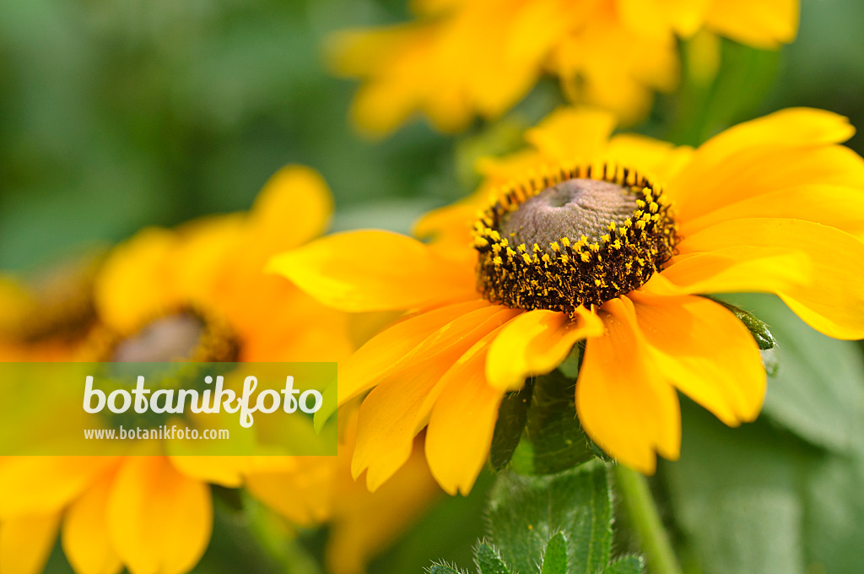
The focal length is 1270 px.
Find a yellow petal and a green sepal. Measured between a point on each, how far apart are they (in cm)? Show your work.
Yellow petal: at (374, 273), depth ≈ 13.9 cm
Green sepal: at (551, 430), depth ≈ 12.0 cm
Offset in the image plane ≈ 2.3 cm
Depth offset = 13.9 - 12.0 = 1.9 cm
Straight-line distance = √(offset in the image plane² + depth offset²) = √(2.3² + 1.9²) = 3.0 cm
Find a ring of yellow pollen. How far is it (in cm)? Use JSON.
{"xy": [572, 239], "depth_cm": 12.8}
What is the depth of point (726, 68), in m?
0.167
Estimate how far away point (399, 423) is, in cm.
12.0
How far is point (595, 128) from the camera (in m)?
0.153
